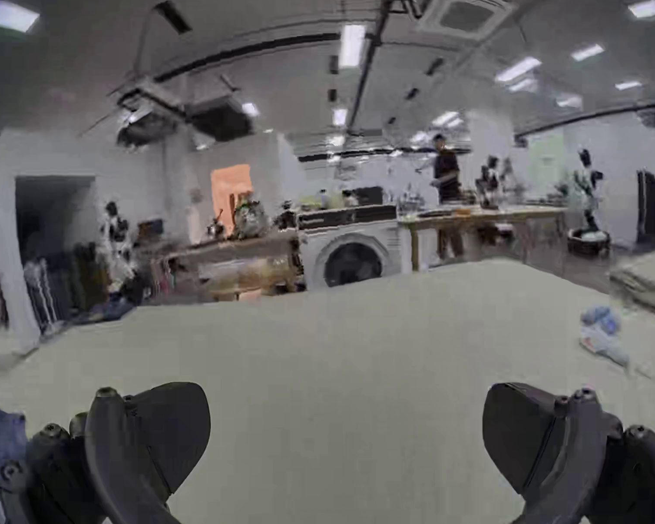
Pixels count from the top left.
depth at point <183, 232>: 17.9 feet
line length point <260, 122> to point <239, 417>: 32.4 feet
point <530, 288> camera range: 2.0 feet
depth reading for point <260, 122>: 26.9 feet
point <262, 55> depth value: 15.8 feet
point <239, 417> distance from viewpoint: 1.1 feet
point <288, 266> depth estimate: 6.5 feet
